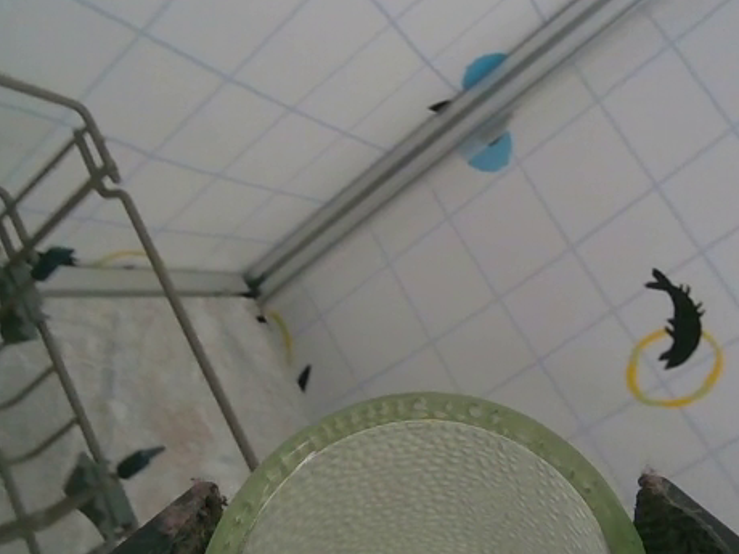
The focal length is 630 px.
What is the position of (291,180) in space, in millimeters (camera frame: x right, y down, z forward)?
(-68, -84, 566)

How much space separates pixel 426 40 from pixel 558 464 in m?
0.447

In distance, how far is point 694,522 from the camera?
73 mm

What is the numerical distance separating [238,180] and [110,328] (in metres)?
0.151

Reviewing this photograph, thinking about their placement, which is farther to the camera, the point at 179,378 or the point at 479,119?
the point at 479,119

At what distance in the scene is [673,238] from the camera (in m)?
0.516

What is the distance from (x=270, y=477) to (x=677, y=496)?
5.6 centimetres

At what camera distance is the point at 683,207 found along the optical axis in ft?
1.683

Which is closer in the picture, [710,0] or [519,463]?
[519,463]

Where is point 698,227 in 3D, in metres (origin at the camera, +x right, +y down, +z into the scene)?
(0.275, -0.042, 0.507)

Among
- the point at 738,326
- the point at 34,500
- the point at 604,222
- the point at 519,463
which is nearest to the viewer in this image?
the point at 519,463

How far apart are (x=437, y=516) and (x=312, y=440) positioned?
23 mm

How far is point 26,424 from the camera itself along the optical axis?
377mm

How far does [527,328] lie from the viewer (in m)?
0.573

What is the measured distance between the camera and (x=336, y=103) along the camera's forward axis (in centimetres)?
49.8

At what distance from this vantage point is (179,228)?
0.543 metres

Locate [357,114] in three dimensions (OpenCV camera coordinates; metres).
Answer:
(-0.009, -0.133, 0.526)

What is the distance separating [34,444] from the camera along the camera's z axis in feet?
1.227

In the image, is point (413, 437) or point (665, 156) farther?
point (665, 156)

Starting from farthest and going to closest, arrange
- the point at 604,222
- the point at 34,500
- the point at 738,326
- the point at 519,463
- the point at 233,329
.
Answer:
the point at 233,329 > the point at 604,222 > the point at 738,326 > the point at 34,500 > the point at 519,463

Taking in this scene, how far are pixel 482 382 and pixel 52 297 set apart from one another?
0.367 meters

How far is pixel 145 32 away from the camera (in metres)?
0.352

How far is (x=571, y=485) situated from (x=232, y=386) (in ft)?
1.549
